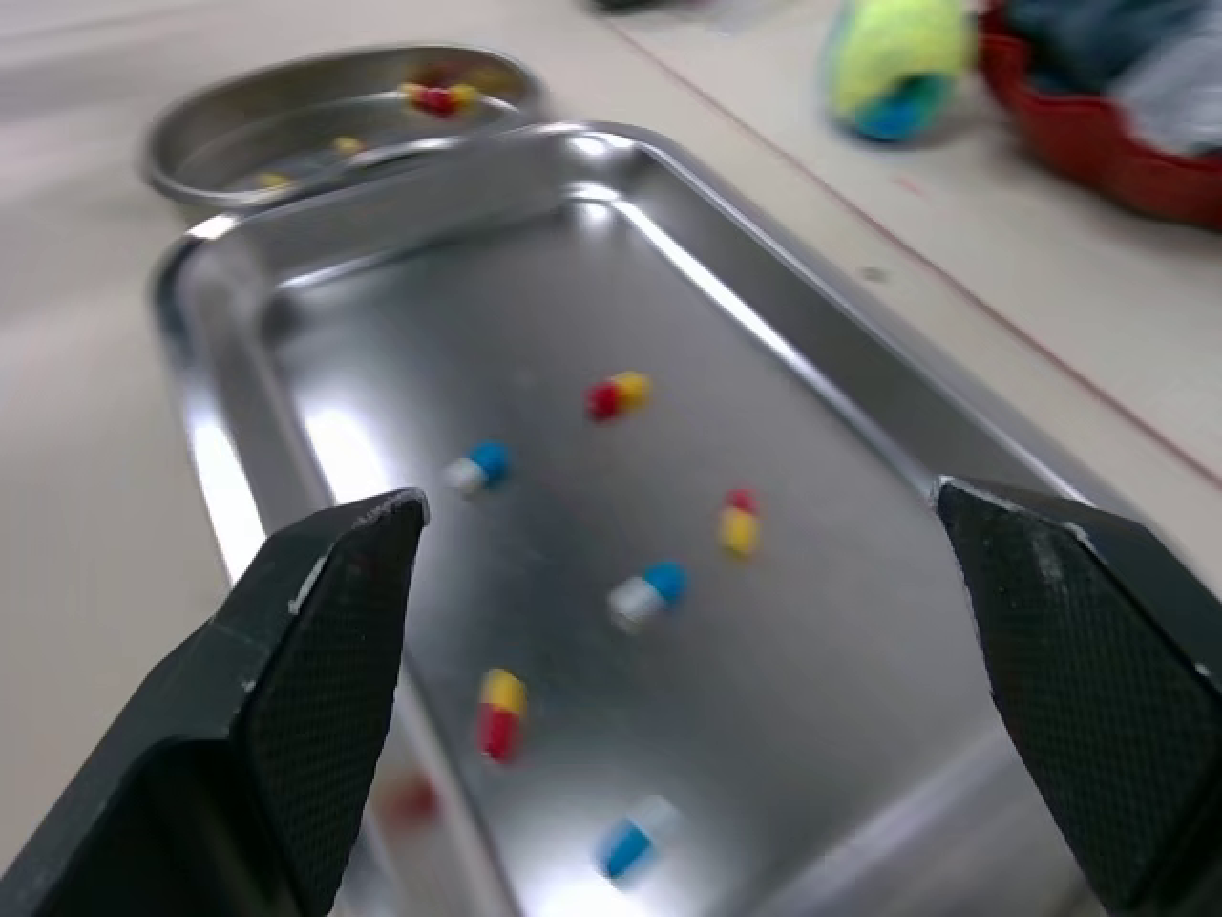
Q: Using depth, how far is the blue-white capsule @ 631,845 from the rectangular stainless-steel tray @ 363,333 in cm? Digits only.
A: 19.4
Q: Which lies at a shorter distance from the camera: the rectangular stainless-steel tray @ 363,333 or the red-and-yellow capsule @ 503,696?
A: red-and-yellow capsule
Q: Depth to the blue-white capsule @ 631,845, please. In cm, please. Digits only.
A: 16.2
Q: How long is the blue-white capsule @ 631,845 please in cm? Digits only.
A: 2.0
